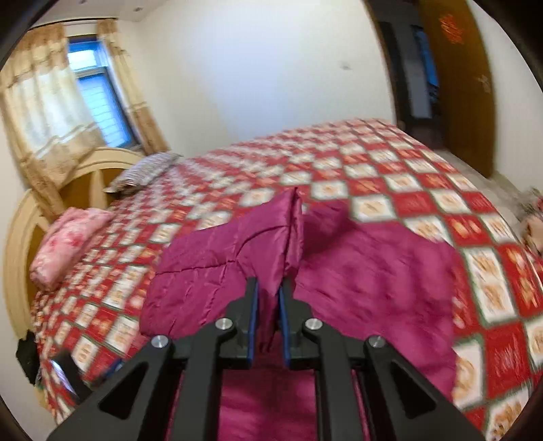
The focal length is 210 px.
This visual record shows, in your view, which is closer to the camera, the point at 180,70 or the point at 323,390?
the point at 323,390

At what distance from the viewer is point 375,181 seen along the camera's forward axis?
459 mm

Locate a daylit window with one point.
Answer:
(95, 92)

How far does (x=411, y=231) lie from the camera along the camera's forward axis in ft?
0.906

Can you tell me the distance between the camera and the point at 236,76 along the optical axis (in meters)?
1.679

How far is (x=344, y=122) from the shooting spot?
1.074 meters

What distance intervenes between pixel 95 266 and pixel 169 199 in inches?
17.01

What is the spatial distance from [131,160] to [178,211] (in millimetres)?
1326

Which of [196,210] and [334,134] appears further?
[334,134]

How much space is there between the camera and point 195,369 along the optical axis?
0.181 ft

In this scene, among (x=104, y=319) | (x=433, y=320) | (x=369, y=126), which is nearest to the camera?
(x=433, y=320)

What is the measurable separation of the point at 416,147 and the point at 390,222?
0.479 meters

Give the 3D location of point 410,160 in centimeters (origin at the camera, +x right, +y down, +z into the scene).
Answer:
(43.9, -21.4, 49.1)

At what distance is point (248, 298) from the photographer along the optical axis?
98mm

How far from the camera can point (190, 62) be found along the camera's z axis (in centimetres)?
156.7

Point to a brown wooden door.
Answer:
[455,81]

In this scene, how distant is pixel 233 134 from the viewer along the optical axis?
208.9cm

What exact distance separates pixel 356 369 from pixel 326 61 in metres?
2.295

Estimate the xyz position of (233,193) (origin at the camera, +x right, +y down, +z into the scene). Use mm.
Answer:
(-100, -120, 644)
